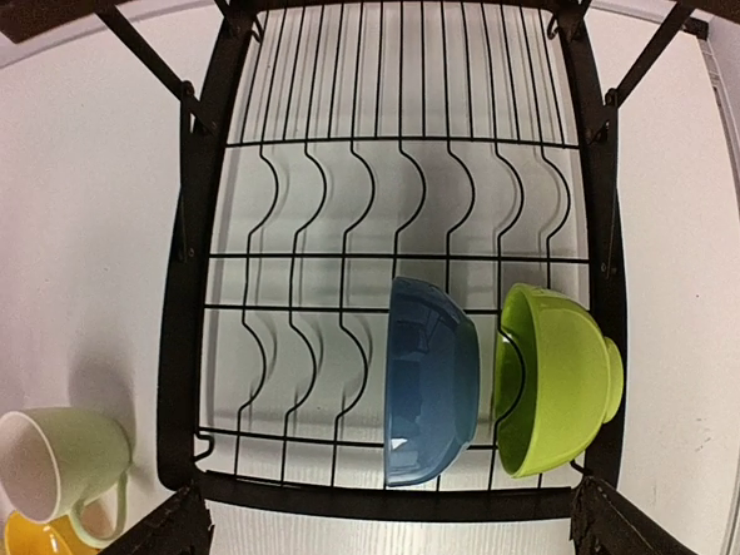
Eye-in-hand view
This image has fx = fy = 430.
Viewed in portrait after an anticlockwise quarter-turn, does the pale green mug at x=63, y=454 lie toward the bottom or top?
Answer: Bottom
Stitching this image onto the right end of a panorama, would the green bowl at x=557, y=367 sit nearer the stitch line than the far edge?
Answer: No
